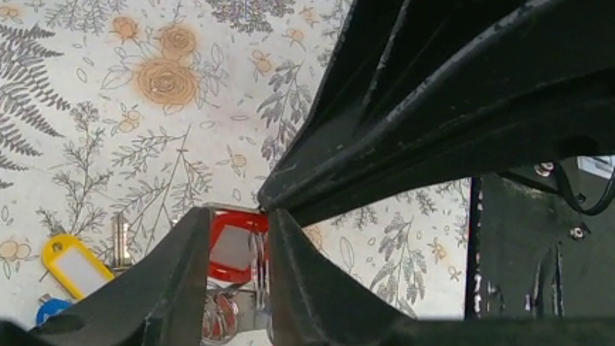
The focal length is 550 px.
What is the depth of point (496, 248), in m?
0.378
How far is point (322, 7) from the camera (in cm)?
47.1
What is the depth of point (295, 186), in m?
0.149
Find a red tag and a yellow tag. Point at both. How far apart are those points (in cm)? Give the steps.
Red tag: at (235, 237), depth ≈ 17.6 cm
Yellow tag: at (75, 263), depth ≈ 30.1 cm
Offset across the image ≈ 9.7 cm
Depth offset = 30.1 - 17.6 = 12.5 cm
Straight-line distance = sqrt(offset across the image^2 + depth offset^2) = sqrt(9.7^2 + 12.5^2) = 15.8 cm
